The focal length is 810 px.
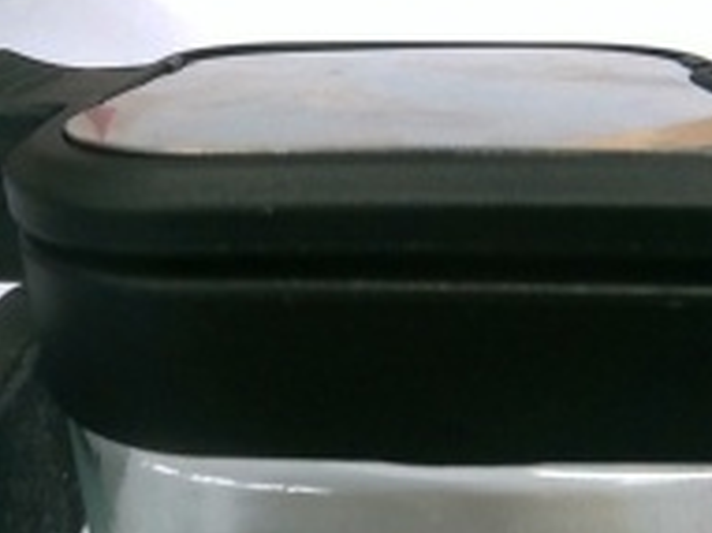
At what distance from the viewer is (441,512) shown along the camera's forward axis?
0.065 meters

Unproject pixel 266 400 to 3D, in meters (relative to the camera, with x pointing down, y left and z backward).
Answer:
(0.010, 0.007, -0.063)

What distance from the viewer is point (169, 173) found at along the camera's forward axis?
6.1cm

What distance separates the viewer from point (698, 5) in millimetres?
238

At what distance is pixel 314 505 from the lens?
6.5 centimetres

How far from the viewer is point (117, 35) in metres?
0.242

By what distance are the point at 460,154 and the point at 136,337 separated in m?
0.028

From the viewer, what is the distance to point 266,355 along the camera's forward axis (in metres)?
0.061

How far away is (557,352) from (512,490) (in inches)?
0.48

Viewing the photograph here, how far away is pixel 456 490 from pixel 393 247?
2.1 centimetres

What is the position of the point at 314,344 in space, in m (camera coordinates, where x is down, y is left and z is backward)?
(0.006, 0.003, -0.061)

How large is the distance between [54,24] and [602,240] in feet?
0.752

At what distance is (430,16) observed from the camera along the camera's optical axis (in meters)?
0.241

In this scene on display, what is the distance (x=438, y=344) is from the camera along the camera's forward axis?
0.060 m

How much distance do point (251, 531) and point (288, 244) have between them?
0.082 feet

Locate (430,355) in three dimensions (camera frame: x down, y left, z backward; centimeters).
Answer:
(0.7, -0.6, -6.1)

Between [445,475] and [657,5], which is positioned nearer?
[445,475]

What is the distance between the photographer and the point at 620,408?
6.1cm
